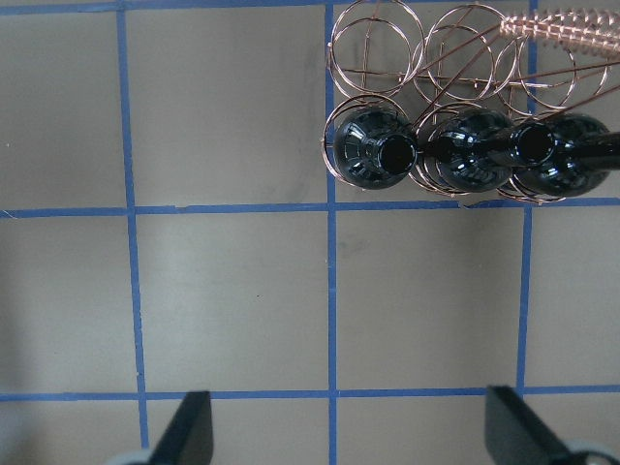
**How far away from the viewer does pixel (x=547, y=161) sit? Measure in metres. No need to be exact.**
0.38 m

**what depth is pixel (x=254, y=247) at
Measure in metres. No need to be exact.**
0.55 m

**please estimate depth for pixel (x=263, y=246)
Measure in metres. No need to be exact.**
0.55 m

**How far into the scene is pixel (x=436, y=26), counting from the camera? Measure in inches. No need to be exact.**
20 in

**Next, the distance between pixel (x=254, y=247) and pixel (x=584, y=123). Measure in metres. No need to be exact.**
0.36 m

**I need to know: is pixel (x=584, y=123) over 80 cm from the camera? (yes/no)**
No

